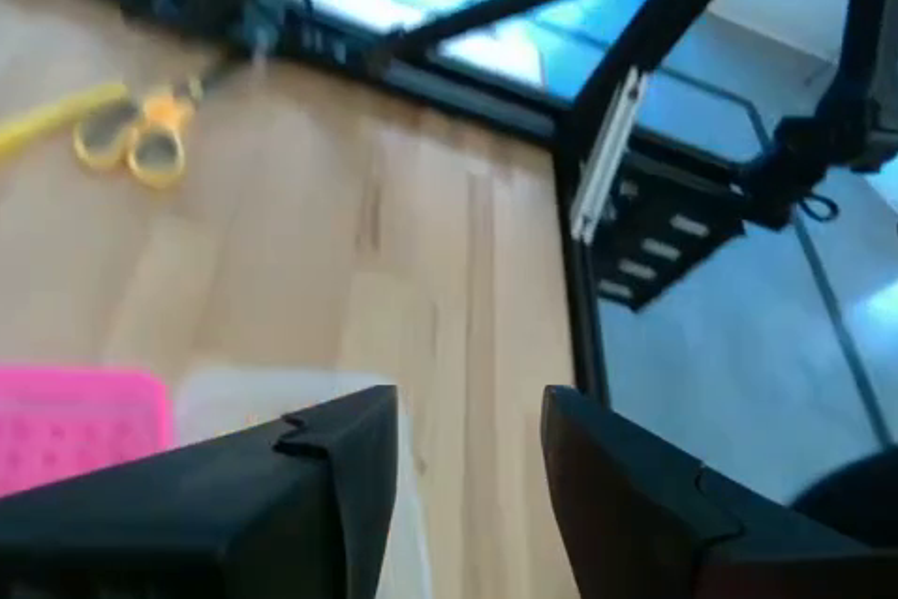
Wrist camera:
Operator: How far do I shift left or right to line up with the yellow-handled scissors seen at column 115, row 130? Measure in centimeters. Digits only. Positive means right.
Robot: -21.9
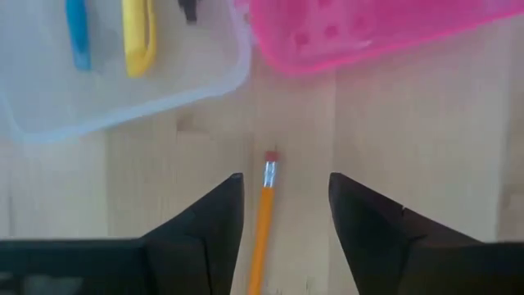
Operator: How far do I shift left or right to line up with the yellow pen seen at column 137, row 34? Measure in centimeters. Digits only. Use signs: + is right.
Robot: -7.7
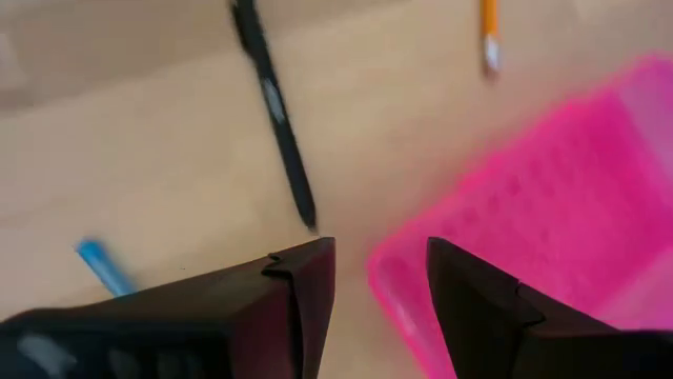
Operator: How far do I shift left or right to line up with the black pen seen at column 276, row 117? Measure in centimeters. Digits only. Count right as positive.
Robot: -4.5
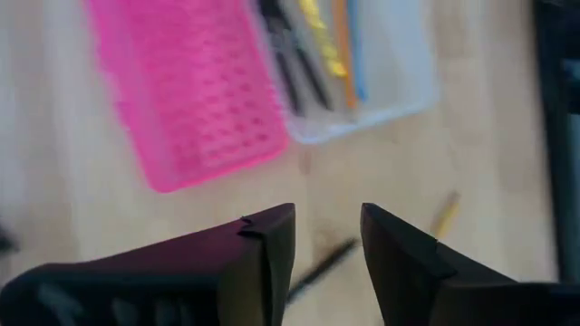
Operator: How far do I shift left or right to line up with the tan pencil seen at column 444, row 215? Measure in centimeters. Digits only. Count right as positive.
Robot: 13.6
